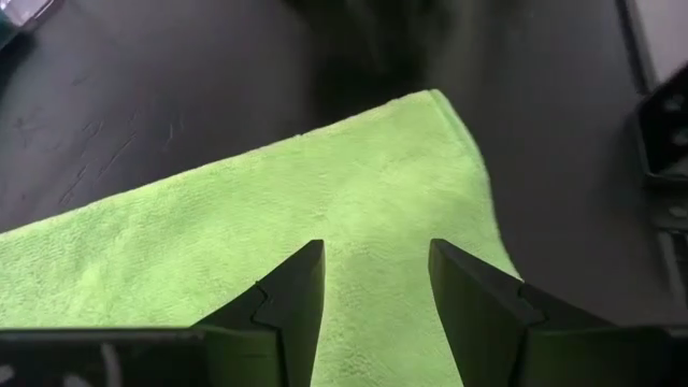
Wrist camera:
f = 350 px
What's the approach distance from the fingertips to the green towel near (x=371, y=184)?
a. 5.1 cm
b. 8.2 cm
b. 8.2 cm
